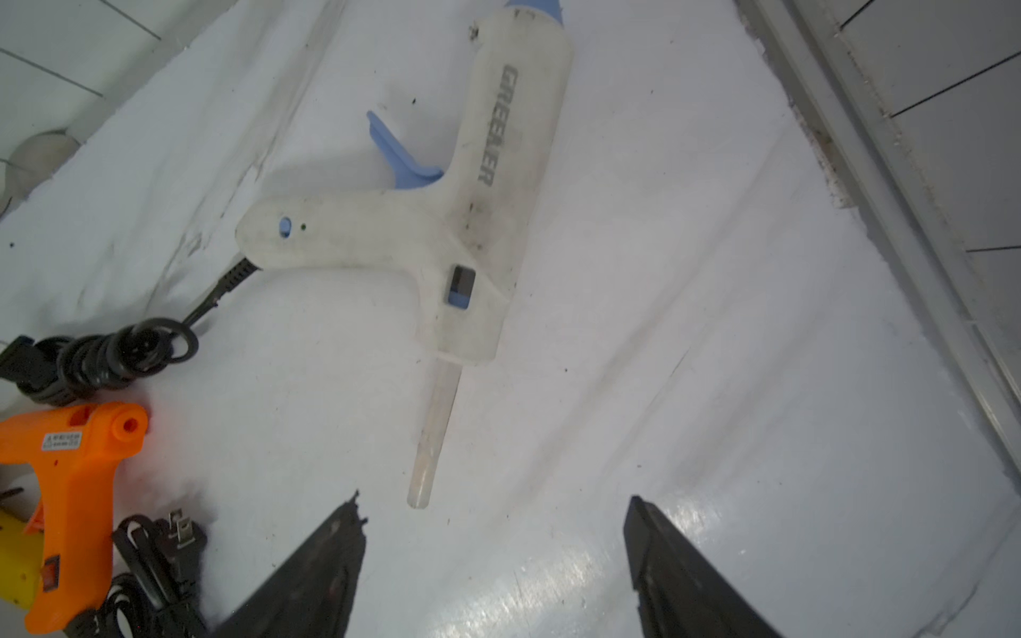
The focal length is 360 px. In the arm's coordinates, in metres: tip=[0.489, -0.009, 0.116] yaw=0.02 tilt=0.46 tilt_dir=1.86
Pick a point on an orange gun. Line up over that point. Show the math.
Orange gun: pixel (73, 469)
Spot straight below the gripper: (522, 417)
Offset right in the picture ≈ -0.249 m
Offset up in the picture ≈ -0.031 m
Picture right, in the arm's axes = (cos(yaw), sin(yaw)) = (cos(0.02), sin(0.02)) = (1.000, 0.020)
Picture up, in the arm's axes = (-sin(yaw), cos(yaw)) = (-0.020, 1.000)
Move = offset right × picture right + offset up × picture up = -0.249 × (1.000, 0.020) + (-0.031) × (-0.020, 1.000) = (-0.248, -0.036) m
New position = tip + move = (0.489, -0.009) + (-0.248, -0.036) = (0.241, -0.045) m
Length of the move = √((-0.248)² + (-0.036)²) = 0.251 m
Lined up before the move (within 0.02 m)? 0.251 ≥ 0.02, so no
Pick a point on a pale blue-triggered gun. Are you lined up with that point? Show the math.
Pale blue-triggered gun: pixel (485, 192)
Spot straight below the gripper: (522, 417)
Offset right in the picture ≈ -0.013 m
Offset up in the picture ≈ 0.097 m
Picture right, in the arm's axes = (cos(yaw), sin(yaw)) = (cos(0.02), sin(0.02)) = (1.000, 0.020)
Picture up, in the arm's axes = (-sin(yaw), cos(yaw)) = (-0.020, 1.000)
Move = offset right × picture right + offset up × picture up = -0.013 × (1.000, 0.020) + 0.097 × (-0.020, 1.000) = (-0.015, 0.097) m
New position = tip + move = (0.489, -0.009) + (-0.015, 0.097) = (0.474, 0.088) m
Length of the move = √((-0.015)² + 0.097²) = 0.098 m
Lined up (within 0.02 m)? 0.098 ≥ 0.02, so no
